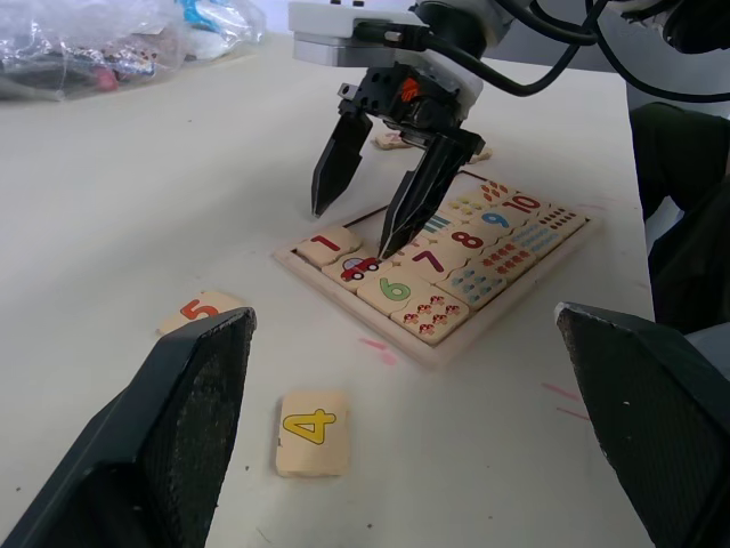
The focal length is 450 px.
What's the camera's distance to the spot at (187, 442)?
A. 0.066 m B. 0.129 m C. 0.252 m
A. 0.066 m
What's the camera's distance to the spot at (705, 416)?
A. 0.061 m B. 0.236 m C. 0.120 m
A. 0.061 m
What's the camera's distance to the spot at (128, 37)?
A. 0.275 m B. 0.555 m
B. 0.555 m
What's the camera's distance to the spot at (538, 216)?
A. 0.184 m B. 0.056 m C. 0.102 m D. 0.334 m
D. 0.334 m
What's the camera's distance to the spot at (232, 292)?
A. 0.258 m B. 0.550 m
A. 0.258 m
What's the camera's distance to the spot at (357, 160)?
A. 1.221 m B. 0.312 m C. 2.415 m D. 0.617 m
B. 0.312 m
